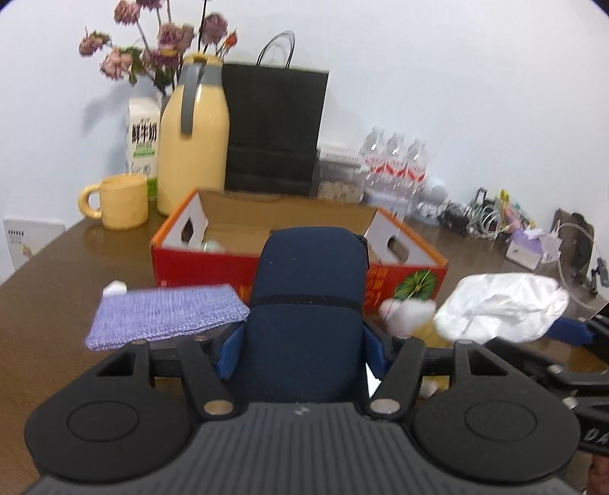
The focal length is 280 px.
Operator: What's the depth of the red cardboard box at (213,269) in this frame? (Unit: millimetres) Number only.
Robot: 259
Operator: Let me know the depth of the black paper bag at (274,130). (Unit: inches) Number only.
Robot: 22.9
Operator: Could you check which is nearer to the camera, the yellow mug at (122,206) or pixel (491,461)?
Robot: pixel (491,461)
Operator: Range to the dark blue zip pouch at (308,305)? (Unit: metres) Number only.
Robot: 0.133
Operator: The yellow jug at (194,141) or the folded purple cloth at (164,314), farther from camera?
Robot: yellow jug
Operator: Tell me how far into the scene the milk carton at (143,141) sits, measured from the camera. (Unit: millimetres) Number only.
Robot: 506
